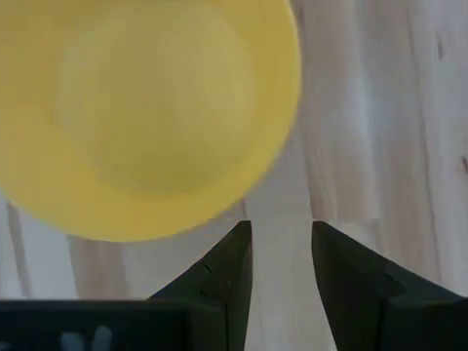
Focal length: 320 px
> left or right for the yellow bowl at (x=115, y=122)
Going by the photo, left.
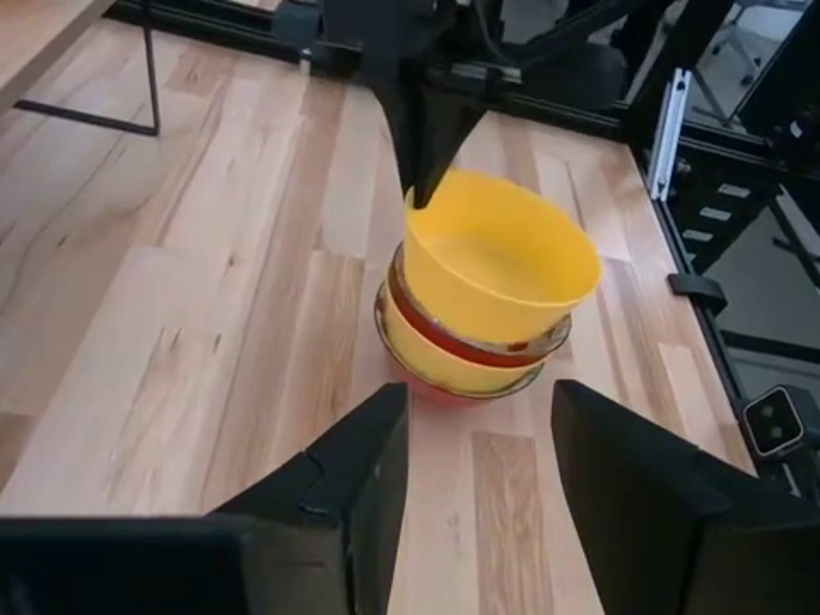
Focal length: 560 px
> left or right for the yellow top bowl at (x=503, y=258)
Going by the photo, right.
